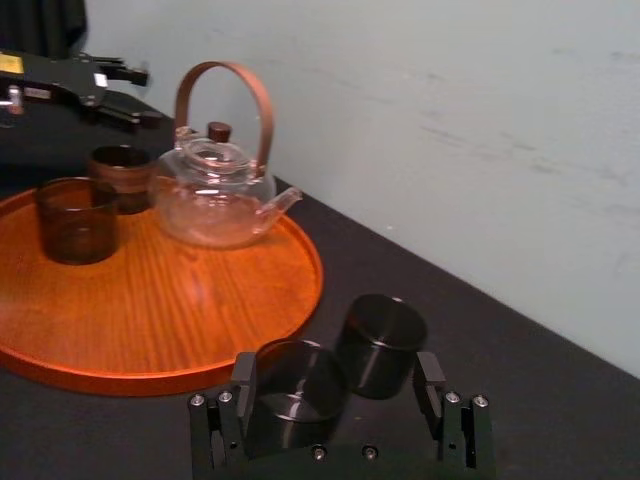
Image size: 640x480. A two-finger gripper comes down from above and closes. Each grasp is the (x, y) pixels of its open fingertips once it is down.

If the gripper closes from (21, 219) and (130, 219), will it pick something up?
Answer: Yes

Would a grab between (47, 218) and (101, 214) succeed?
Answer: No

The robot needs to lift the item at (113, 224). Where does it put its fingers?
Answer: [[22, 222], [129, 220]]

